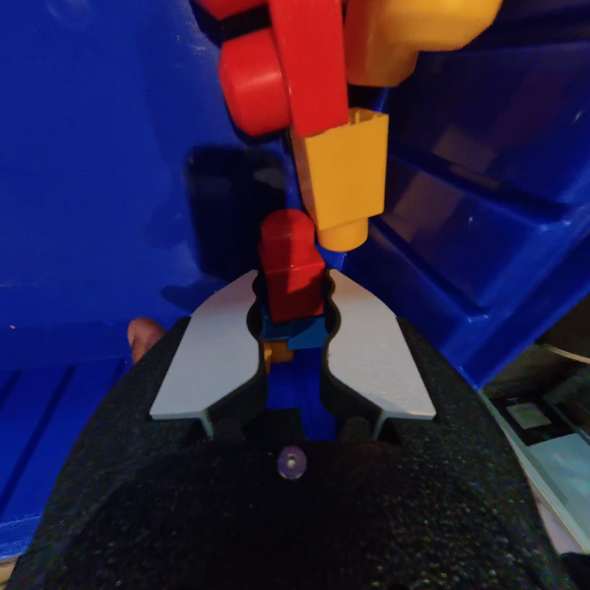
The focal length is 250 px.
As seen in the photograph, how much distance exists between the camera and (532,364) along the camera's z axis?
2.38 m

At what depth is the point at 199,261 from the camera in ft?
0.49

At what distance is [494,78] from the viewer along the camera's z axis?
0.07 meters

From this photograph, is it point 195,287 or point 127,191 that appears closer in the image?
point 127,191

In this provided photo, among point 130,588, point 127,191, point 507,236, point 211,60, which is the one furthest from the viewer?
point 127,191

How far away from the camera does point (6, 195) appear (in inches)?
4.27

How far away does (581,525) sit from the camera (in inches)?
58.79

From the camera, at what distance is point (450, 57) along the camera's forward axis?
8.0cm

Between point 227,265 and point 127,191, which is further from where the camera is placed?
point 227,265

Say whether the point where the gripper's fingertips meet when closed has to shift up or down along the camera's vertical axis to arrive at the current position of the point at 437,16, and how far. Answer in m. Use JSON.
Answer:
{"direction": "up", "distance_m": 0.056}

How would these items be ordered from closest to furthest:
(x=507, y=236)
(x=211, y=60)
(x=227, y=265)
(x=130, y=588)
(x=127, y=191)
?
1. (x=130, y=588)
2. (x=507, y=236)
3. (x=211, y=60)
4. (x=127, y=191)
5. (x=227, y=265)

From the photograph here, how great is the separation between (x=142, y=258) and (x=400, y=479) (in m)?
0.15

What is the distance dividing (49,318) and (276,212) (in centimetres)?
15.6

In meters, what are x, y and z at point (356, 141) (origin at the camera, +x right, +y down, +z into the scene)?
(0.023, -0.057, 0.093)

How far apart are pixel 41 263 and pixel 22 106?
7.4 centimetres

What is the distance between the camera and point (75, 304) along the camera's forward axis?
0.496 feet

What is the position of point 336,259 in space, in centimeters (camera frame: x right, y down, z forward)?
(2.8, -2.4, 16.7)

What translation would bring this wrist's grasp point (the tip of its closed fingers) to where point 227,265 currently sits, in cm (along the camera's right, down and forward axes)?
(-4.1, -1.1, 0.4)

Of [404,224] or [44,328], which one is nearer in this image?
[404,224]

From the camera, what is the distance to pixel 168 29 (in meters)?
0.09

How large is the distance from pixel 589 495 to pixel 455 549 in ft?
10.16

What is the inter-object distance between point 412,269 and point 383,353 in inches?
1.62

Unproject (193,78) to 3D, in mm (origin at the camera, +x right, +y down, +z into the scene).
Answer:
(-40, -84, 97)

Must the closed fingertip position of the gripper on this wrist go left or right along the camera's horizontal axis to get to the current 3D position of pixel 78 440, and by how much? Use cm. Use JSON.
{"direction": "left", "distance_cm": 4.8}

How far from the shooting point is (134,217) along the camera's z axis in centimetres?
12.6

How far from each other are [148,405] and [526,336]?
0.11 m

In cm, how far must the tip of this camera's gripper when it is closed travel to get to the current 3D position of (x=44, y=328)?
16.1
